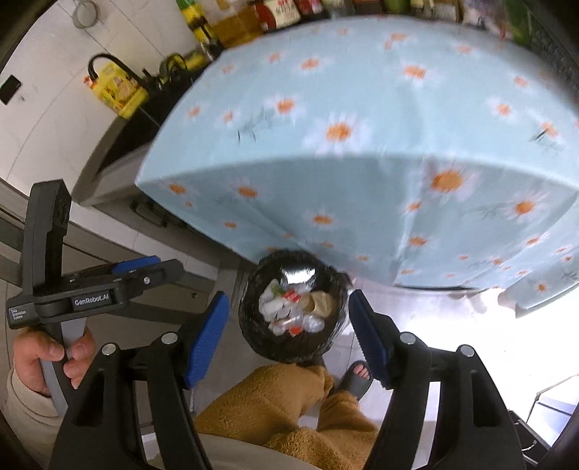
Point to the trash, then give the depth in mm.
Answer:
(289, 311), 507 mm

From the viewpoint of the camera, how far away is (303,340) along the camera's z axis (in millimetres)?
497

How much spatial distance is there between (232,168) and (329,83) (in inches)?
5.44

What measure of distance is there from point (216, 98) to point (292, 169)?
0.20 meters

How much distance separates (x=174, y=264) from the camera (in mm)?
176

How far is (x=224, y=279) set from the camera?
118.0 centimetres

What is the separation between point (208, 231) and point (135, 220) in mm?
487

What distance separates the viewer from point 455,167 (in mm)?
125

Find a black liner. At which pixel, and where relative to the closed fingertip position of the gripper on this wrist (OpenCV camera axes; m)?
[289,353], offset (0.005, 0.217, 0.323)

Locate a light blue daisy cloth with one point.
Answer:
(361, 126)

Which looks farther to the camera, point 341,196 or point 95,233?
point 95,233

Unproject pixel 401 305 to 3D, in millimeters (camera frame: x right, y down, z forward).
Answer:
(497, 285, 846)

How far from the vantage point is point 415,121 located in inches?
5.41

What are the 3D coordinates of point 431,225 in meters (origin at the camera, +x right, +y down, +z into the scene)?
(0.164, -0.016, 0.214)

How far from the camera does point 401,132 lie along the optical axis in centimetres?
13.9

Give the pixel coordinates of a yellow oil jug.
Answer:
(115, 86)

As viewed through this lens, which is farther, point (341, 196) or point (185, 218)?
point (185, 218)

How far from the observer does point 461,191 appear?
0.14 metres

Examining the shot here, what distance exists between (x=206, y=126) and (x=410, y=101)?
235 mm

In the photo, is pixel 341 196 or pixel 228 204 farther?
pixel 228 204

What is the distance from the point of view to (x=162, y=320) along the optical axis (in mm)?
874
